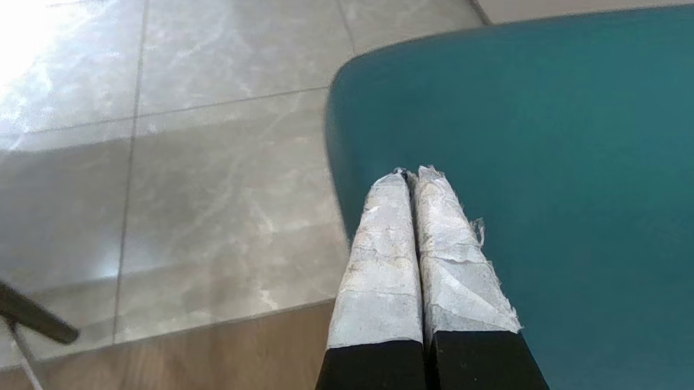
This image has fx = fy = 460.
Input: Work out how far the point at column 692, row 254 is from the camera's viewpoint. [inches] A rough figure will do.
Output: About 9 inches.
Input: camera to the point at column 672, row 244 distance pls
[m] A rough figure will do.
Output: About 0.23 meters.
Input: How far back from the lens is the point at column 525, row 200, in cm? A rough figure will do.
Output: About 25 centimeters.
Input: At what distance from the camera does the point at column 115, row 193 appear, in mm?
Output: About 1054 millimeters.
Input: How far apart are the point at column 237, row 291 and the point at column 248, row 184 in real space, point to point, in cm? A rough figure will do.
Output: About 27 centimeters.
